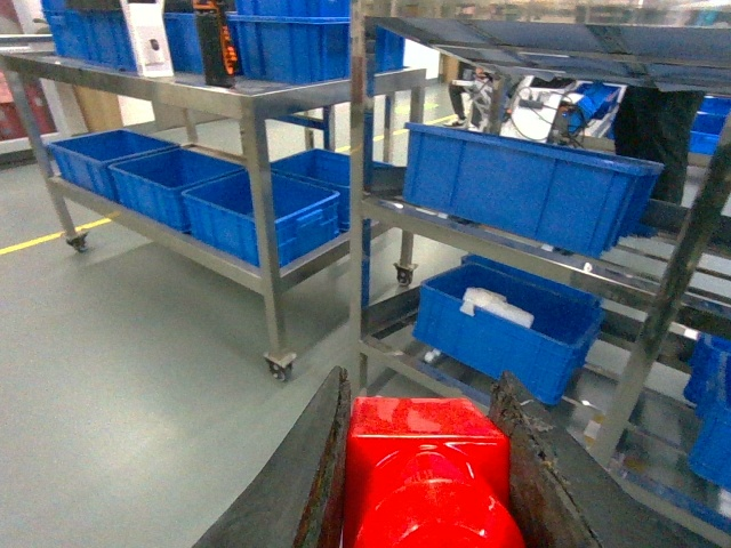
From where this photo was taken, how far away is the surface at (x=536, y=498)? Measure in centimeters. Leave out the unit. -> 6.9
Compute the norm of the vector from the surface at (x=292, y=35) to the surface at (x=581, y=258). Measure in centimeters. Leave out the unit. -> 98.6
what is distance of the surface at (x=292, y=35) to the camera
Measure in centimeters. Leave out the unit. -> 127.5
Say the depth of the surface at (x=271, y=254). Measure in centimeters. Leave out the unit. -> 128.6
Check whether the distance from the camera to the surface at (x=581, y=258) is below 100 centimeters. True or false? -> True
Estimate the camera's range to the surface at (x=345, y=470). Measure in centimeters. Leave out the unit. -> 6.9
